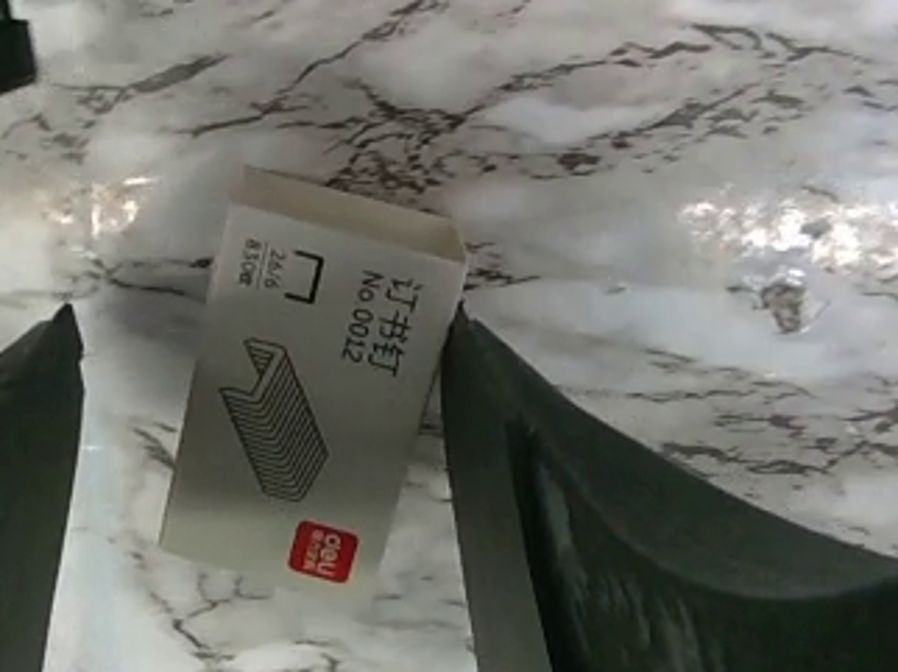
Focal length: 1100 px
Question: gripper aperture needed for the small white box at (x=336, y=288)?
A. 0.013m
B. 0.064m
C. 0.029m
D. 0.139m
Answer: C

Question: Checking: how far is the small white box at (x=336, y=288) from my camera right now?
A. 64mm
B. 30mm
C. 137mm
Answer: C

